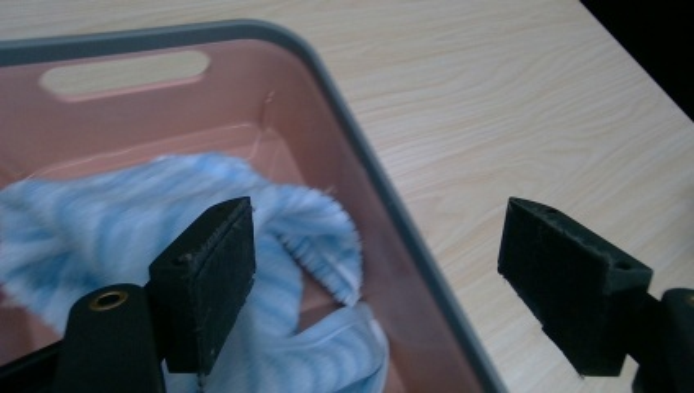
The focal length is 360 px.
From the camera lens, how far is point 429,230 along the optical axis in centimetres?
28.6

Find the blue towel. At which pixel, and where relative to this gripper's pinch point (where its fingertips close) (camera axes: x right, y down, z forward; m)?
[100, 221], offset (-0.093, 0.001, 0.006)

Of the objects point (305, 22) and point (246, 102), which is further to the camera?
point (305, 22)

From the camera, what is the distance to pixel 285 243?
0.721 feet

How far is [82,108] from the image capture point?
0.201 meters

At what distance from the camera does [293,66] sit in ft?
0.737

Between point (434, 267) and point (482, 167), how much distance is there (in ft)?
0.625

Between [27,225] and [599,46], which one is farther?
[599,46]

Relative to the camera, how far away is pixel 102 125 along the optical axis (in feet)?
0.712

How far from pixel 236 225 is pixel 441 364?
0.151 metres

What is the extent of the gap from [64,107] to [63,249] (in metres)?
0.088

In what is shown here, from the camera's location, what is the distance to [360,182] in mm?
202

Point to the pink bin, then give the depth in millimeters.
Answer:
(328, 107), 211 millimeters

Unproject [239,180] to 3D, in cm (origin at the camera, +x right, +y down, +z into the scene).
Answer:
(-6.1, -0.9, 20.2)

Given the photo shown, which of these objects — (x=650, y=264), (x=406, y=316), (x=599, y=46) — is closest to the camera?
(x=406, y=316)

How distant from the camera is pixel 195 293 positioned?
6.5 centimetres

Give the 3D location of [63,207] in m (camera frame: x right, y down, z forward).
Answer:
(-0.100, 0.004, 0.124)

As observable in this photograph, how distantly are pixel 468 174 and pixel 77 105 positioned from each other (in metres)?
0.292

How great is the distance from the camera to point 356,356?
0.618 feet
